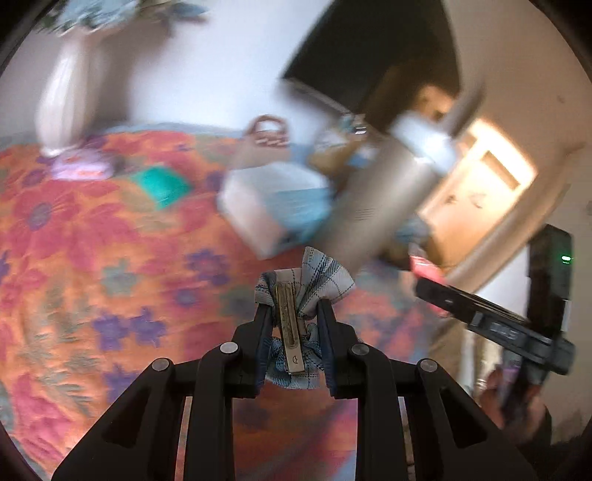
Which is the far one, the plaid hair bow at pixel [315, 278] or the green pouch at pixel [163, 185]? the green pouch
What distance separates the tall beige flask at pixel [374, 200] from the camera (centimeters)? 19.2cm
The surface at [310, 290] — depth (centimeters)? 12.0cm
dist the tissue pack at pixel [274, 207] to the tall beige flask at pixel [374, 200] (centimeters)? 9.0cm
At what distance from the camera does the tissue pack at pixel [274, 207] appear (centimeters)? 20.2cm
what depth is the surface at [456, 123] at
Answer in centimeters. 121.4cm
